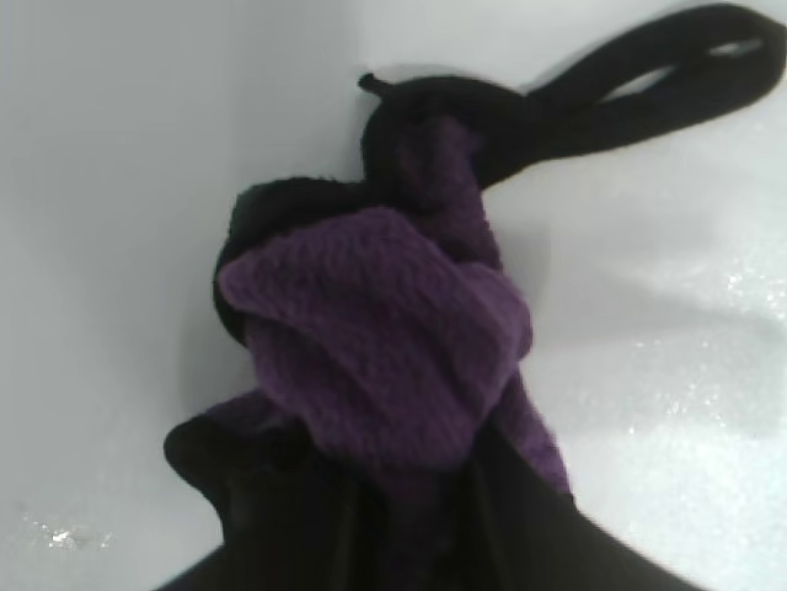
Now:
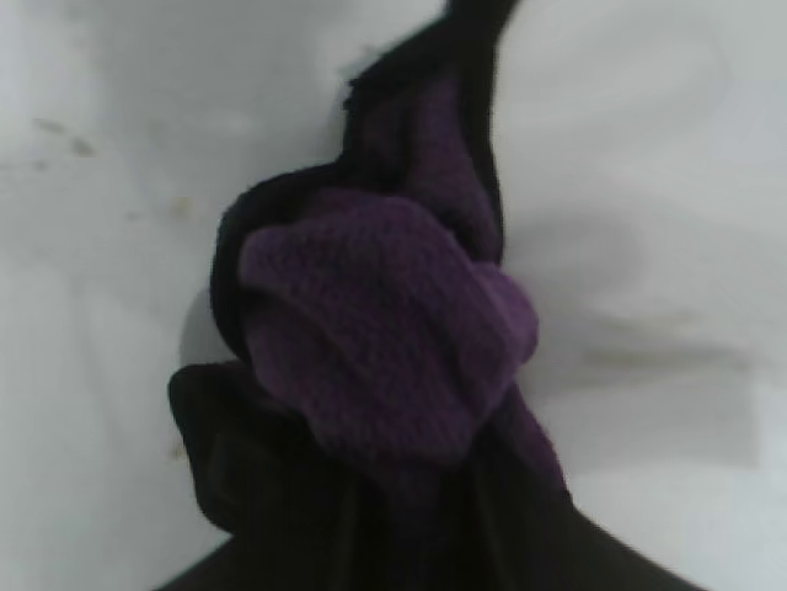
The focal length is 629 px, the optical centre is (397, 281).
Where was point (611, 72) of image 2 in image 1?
out of view
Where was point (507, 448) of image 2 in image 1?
on the gripper
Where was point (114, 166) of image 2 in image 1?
out of view
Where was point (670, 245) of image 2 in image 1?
out of view
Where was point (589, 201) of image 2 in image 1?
out of view
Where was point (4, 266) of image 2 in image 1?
out of view
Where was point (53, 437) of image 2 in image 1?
out of view
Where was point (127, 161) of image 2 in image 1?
out of view
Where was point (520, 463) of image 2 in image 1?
on the gripper
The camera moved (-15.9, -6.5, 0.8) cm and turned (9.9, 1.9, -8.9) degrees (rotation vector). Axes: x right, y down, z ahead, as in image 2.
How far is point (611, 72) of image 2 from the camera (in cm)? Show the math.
Same point in image 1: out of view, so can't triangulate
Depth: about 13.4 cm
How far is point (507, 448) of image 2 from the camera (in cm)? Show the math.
Same point in image 1: it moves with the camera, so can't triangulate
Depth: about 9.5 cm
